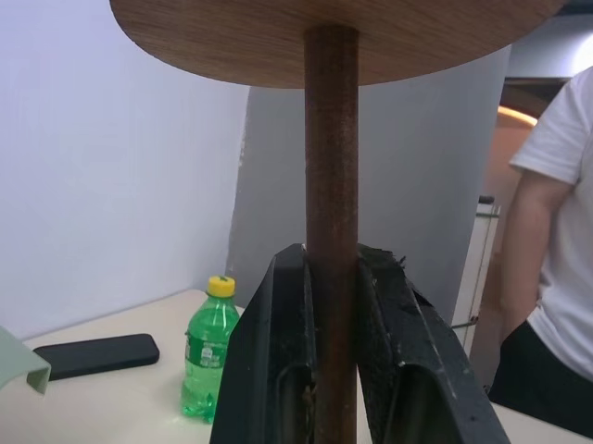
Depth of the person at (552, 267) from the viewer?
67.1 centimetres
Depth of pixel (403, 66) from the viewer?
11.0 centimetres
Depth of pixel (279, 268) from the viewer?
7.9 centimetres
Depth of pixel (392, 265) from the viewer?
8.1 centimetres
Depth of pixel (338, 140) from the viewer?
8.1 centimetres
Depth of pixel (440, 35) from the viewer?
8.9 centimetres
